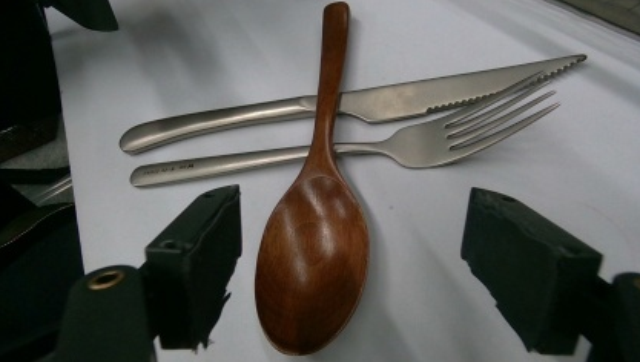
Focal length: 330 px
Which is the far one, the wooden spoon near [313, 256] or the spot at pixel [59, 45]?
The spot at pixel [59, 45].
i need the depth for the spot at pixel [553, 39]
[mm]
159 mm.
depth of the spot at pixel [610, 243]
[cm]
11.0 cm.
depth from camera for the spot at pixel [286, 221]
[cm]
12.4 cm.
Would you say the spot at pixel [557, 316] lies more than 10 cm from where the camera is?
No.
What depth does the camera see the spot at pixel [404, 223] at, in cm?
13.0 cm.
